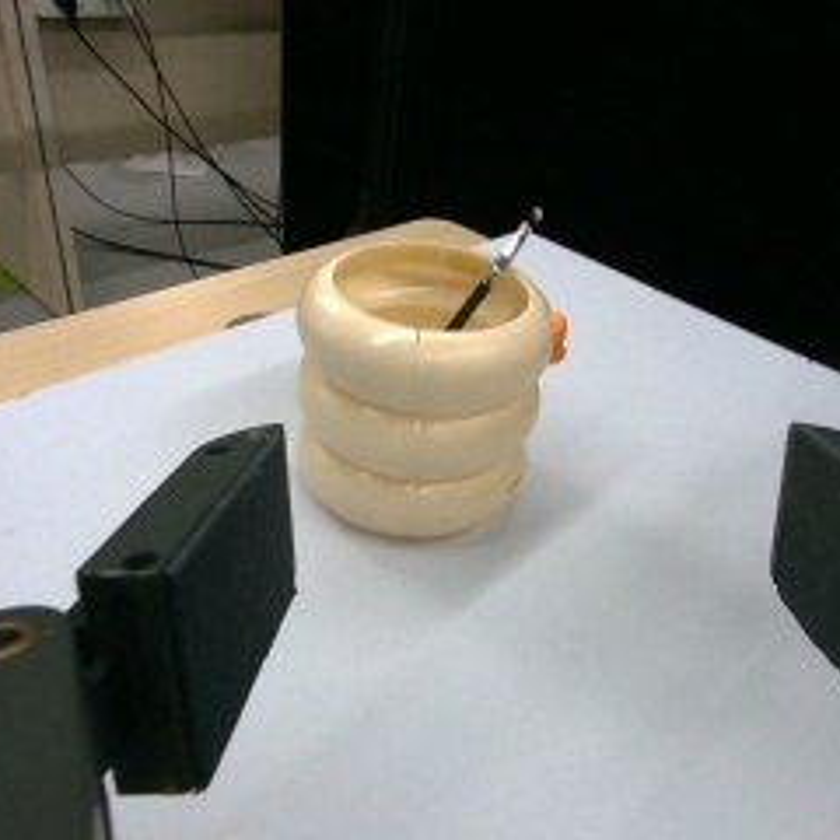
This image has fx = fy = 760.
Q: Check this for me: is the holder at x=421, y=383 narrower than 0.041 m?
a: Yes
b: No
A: b
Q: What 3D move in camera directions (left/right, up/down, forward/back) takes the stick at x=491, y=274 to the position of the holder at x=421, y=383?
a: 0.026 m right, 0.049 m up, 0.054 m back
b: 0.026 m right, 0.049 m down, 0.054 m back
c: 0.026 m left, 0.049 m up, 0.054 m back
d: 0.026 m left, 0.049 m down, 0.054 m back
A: d
